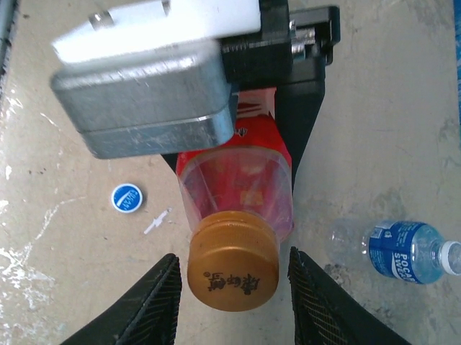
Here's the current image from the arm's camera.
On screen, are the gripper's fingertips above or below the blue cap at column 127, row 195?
The gripper's fingertips appear below the blue cap at column 127, row 195 in the image.
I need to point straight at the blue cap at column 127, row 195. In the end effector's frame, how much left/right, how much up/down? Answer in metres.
Shift 0.105 metres to the left and 0.077 metres down.
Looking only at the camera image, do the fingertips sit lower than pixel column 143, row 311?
No.
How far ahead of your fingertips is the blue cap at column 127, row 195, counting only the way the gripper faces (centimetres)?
Roughly 16.3 centimetres ahead of the tips.
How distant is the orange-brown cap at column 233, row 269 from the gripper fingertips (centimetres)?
That's about 1.1 centimetres.
